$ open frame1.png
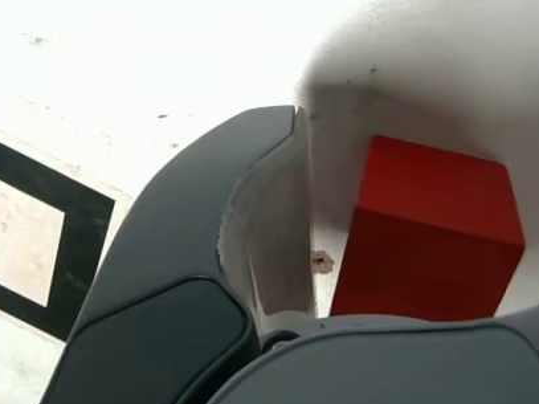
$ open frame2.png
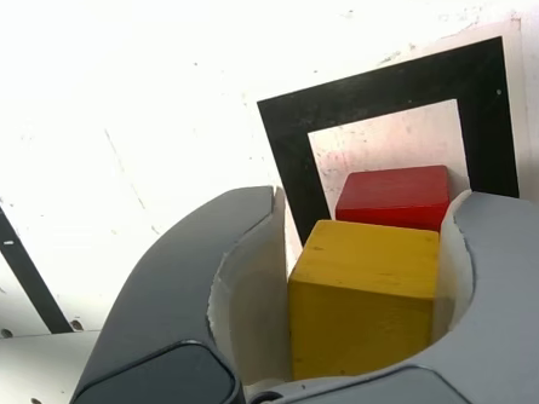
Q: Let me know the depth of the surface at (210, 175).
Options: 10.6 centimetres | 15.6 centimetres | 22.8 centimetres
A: 22.8 centimetres
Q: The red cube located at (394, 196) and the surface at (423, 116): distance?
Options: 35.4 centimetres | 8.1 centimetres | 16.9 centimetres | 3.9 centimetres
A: 3.9 centimetres
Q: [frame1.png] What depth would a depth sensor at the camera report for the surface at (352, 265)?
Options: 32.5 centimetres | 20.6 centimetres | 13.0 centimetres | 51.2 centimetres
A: 13.0 centimetres
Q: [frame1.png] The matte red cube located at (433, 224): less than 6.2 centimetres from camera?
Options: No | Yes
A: No
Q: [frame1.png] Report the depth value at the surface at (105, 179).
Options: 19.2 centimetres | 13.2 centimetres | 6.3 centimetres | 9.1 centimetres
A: 19.2 centimetres
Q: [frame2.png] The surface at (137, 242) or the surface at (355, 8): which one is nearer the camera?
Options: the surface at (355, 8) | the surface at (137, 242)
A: the surface at (355, 8)
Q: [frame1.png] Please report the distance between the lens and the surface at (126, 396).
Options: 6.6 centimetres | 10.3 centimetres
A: 6.6 centimetres
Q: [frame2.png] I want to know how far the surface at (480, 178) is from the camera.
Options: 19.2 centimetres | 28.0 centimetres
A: 19.2 centimetres
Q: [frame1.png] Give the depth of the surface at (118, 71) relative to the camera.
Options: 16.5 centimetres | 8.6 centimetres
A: 16.5 centimetres
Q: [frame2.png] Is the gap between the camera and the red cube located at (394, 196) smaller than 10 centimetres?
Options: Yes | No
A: No
